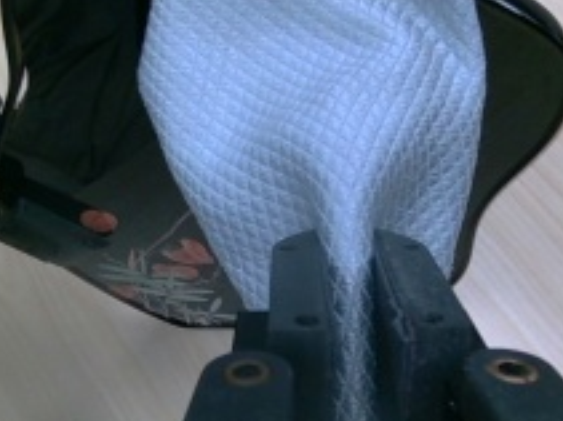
Q1. please estimate depth for the cloth at (x=316, y=99)
Give it in centimeters.
A1. 10.0 cm

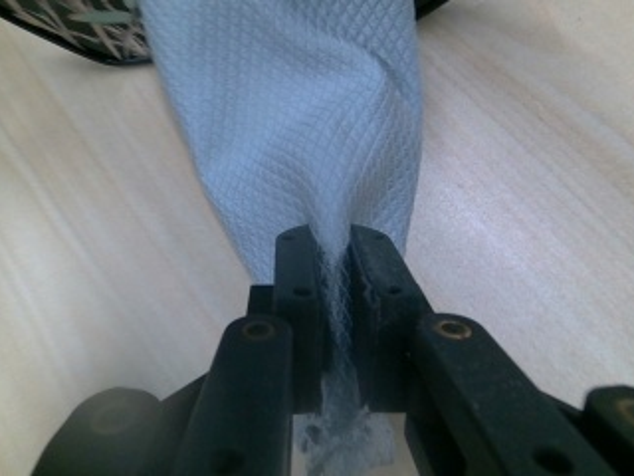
Q2. please estimate depth for the grey cloth at (x=298, y=119)
Give it in centimeters.
A2. 10.0 cm

